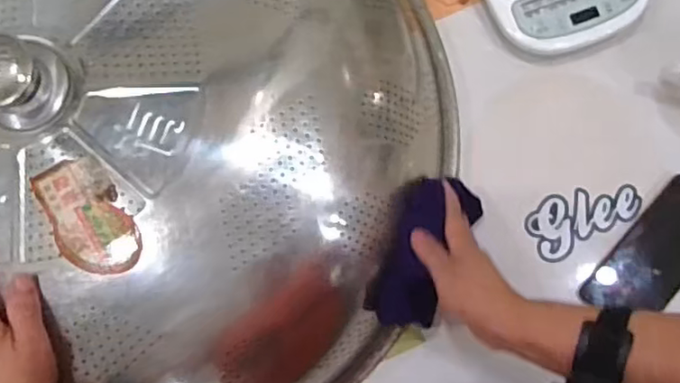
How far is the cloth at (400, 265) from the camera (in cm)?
56.0
